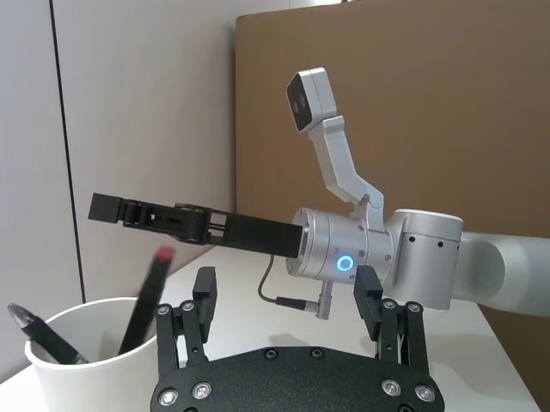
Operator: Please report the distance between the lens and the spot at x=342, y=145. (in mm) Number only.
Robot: 276
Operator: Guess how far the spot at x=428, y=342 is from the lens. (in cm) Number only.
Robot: 43.8
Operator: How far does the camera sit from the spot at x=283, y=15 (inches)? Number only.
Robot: 28.6
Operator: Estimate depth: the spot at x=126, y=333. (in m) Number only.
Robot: 0.256
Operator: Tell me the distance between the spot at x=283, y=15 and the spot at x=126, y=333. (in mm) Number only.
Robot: 708
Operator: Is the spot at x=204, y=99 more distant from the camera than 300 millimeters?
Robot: Yes
